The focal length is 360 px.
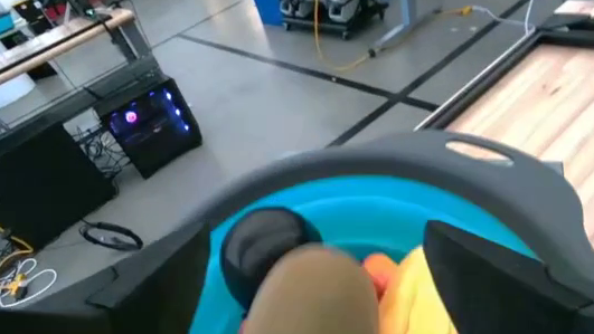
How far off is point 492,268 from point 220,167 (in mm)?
2184

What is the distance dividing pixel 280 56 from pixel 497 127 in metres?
2.86

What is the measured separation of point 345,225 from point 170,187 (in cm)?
211.4

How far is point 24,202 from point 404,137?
2.35 meters

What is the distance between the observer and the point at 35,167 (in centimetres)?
194.7

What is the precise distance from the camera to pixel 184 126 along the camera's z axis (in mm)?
2351

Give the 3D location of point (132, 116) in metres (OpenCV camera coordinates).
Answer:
(-0.985, -0.300, 2.140)

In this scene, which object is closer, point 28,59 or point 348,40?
point 28,59

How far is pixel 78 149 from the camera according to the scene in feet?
6.85

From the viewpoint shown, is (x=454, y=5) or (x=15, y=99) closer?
(x=454, y=5)

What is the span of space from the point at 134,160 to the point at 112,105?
1.185ft

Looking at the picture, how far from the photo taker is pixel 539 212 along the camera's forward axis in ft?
0.48

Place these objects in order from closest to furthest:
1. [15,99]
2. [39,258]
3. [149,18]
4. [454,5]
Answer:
[39,258], [454,5], [15,99], [149,18]

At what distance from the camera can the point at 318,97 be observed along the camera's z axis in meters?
2.50

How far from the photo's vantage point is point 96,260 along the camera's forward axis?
72.58 inches

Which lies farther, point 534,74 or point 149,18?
point 149,18

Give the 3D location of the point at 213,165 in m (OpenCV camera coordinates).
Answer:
(-0.522, -0.006, 2.233)

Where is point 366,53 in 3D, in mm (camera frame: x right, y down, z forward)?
(526, -871, 2806)

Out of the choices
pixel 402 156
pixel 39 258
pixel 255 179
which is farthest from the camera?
pixel 39 258

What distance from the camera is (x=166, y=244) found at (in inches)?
3.38

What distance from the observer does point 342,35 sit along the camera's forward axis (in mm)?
3141

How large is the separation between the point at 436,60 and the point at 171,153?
6.118 ft

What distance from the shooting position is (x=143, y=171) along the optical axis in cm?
230.9
